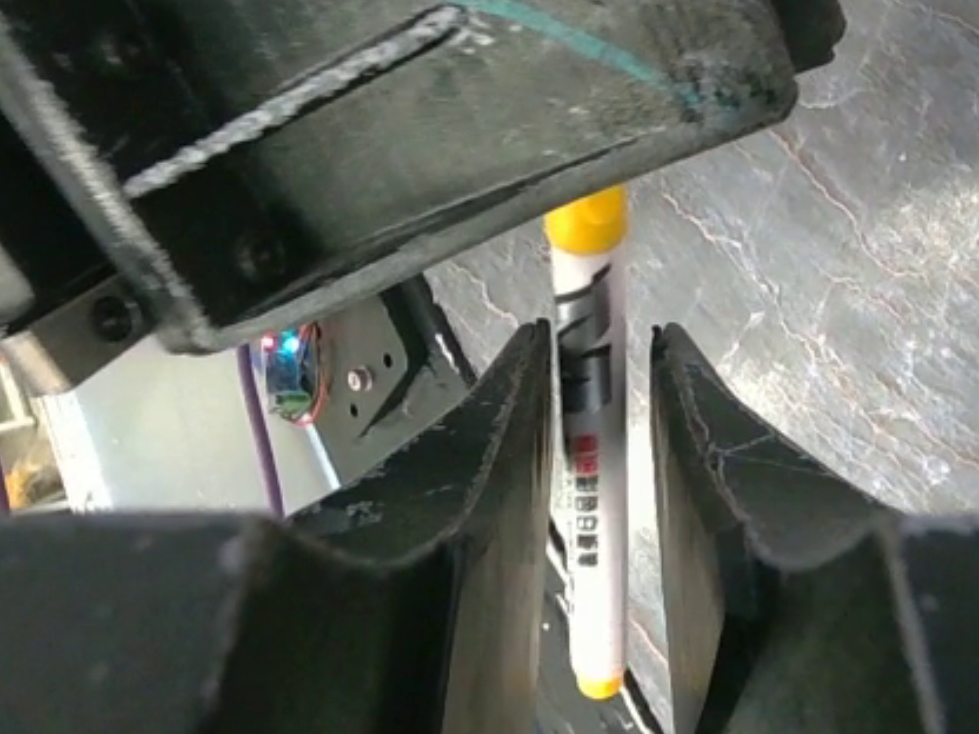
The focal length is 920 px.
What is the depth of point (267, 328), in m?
0.117
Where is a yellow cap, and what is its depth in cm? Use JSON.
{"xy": [589, 227], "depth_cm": 11.5}
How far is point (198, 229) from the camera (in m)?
0.114
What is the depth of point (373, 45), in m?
0.102
